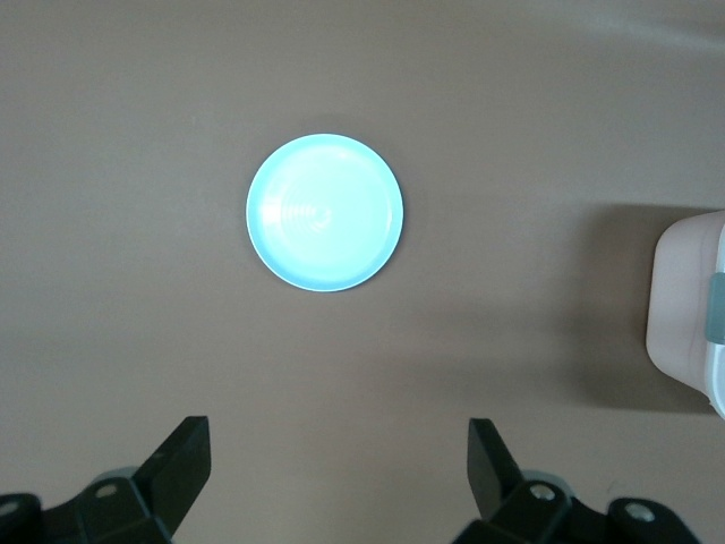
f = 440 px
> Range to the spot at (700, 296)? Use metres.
0.435 metres from the camera.
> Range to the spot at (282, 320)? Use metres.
0.546 metres from the camera.
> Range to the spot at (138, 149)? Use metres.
0.532 metres from the camera.
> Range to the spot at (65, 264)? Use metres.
0.540 metres from the camera.
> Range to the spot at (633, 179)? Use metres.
0.537 metres from the camera.
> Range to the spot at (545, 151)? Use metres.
0.534 metres from the camera.
